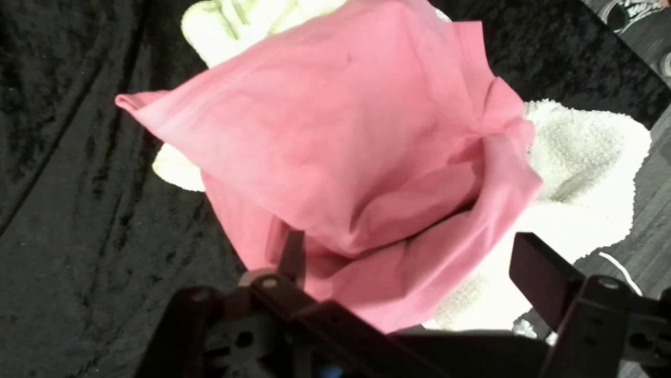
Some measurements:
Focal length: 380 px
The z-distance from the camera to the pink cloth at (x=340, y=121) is 199 mm.
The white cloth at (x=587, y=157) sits 262 mm from the camera.
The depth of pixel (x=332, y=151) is 197 mm.
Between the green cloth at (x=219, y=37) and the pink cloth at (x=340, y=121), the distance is 90 mm.
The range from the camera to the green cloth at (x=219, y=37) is 221 mm.
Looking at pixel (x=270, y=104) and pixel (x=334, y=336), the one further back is pixel (x=270, y=104).
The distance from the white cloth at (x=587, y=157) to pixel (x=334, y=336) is 252 mm.
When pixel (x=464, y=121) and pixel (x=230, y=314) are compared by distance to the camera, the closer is pixel (x=230, y=314).
